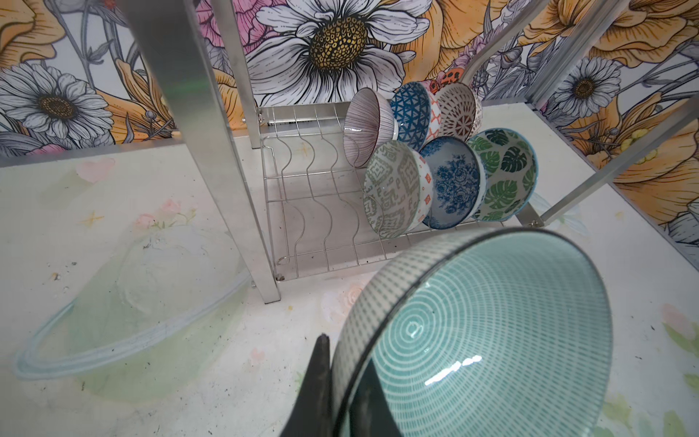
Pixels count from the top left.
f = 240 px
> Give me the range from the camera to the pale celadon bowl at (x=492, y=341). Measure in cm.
Around 12.0cm
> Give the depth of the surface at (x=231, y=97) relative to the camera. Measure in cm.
Around 44.4cm
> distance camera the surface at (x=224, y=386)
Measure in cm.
Around 26.4cm
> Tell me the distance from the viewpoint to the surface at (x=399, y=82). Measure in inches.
Around 20.5in
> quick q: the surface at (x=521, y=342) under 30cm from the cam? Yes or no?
Yes
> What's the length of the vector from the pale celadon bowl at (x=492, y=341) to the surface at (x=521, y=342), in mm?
Around 12mm
